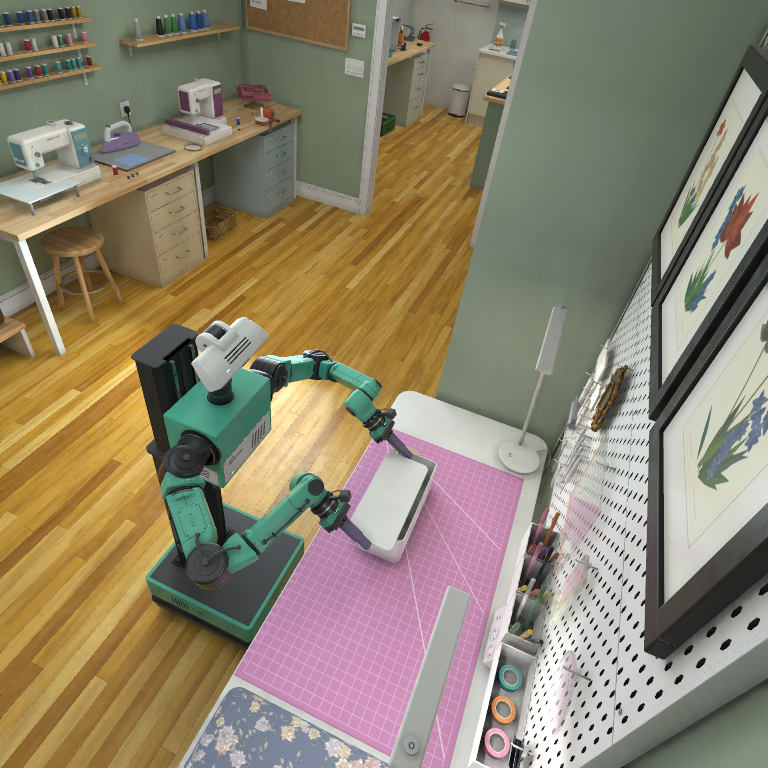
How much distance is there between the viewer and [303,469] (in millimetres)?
2613

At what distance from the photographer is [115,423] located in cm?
268.6

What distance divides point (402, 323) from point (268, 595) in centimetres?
217.9

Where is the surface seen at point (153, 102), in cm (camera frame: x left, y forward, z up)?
(160.8, 368.2, 196.4)

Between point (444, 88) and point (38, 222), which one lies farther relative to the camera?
point (444, 88)

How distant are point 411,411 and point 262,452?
0.993 m

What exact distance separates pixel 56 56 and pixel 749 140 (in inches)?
138.21

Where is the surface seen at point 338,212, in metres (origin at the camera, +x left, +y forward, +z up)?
(0.415, 4.810, 1.563)

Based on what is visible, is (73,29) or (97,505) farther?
(73,29)

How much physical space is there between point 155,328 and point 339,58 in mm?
2583

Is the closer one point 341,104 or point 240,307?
point 240,307

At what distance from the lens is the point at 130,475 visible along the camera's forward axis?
2.467 meters

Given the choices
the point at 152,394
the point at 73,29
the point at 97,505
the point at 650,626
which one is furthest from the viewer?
the point at 73,29

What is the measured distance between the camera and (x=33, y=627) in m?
1.934

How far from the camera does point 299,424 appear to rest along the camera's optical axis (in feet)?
9.289

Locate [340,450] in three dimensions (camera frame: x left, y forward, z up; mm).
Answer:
(225, 2732, -344)

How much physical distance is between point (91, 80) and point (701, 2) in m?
3.351

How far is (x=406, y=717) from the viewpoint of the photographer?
691 millimetres

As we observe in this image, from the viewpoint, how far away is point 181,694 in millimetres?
1833

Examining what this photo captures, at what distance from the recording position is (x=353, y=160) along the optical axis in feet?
14.993

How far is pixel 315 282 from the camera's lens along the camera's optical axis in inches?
153.21

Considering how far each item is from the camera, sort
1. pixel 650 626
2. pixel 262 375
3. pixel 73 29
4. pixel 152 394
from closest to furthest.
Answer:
pixel 650 626, pixel 152 394, pixel 262 375, pixel 73 29

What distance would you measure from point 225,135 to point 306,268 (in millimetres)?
1064
